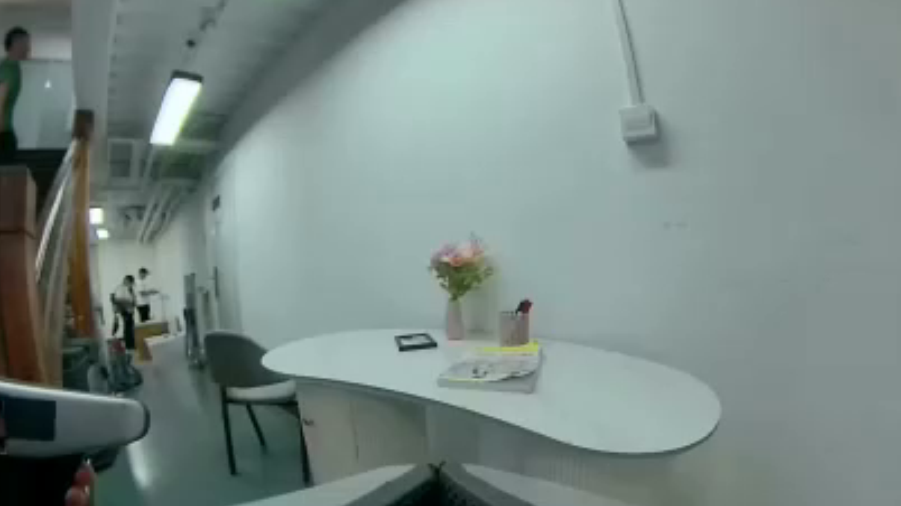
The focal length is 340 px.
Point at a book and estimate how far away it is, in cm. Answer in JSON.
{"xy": [498, 366], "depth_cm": 74.0}
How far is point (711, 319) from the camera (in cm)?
71.3
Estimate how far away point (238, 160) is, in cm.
262.2
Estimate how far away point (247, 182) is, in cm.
246.9
